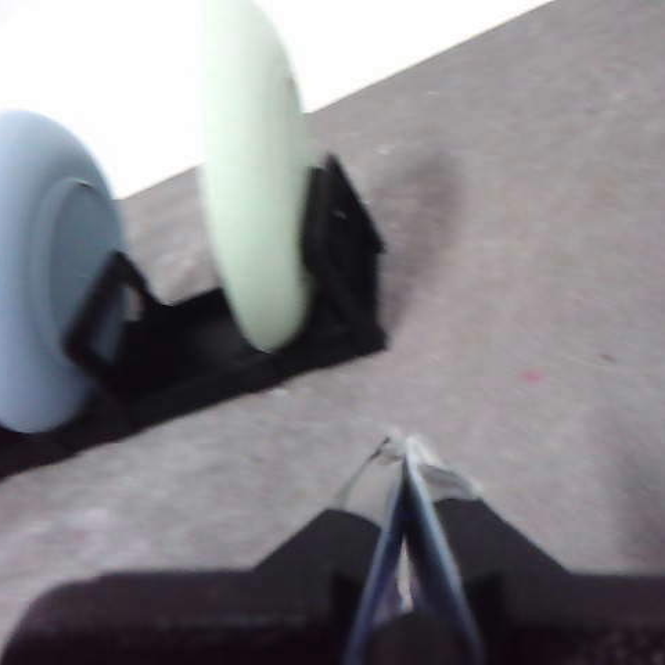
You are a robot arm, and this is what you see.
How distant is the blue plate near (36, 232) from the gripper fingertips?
Around 29.4 cm
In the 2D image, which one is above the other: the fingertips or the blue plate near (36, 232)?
The blue plate near (36, 232)
